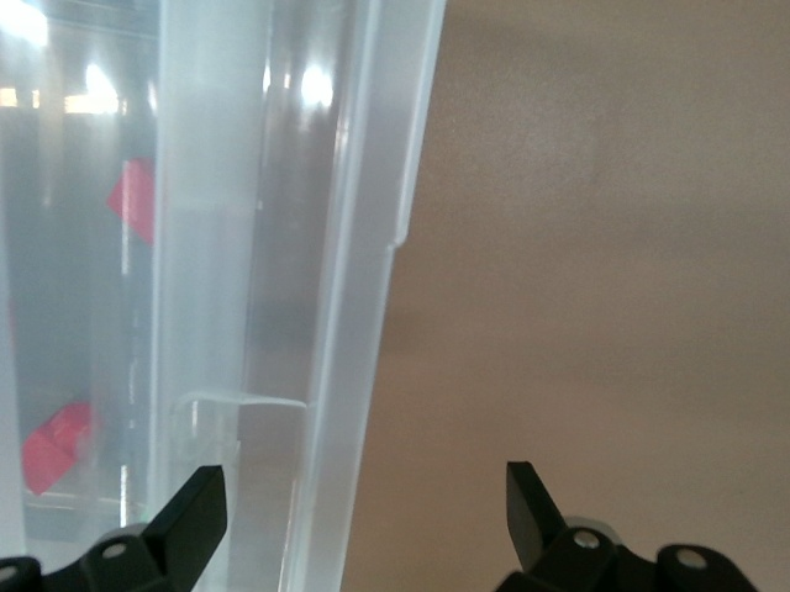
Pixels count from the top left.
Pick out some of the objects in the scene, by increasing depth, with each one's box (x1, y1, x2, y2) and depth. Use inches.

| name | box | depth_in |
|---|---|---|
| red block | [107, 158, 154, 244] | 10.5 |
| red block | [22, 402, 91, 495] | 11.6 |

